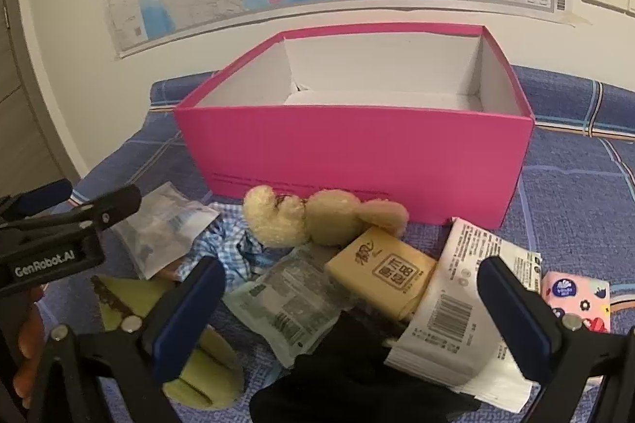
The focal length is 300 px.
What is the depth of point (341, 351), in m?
0.146
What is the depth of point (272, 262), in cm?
23.1
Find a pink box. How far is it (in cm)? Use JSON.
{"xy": [419, 116], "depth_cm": 17.9}
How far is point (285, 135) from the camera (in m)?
0.219
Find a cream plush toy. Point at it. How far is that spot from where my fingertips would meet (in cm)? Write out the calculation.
Where the fingertips would meet: at (354, 261), depth: about 12.9 cm
Cream plush toy: at (333, 218), depth: about 22.2 cm
Ahead = object depth - fingertip depth = 22.2 - 12.9 = 9.3 cm
Right of the fingertips: about -1.5 cm
Down from the fingertips: about -0.7 cm
Distance = sqrt(ahead^2 + right^2 + down^2) = sqrt(9.3^2 + (-1.5)^2 + (-0.7)^2) = 9.4 cm
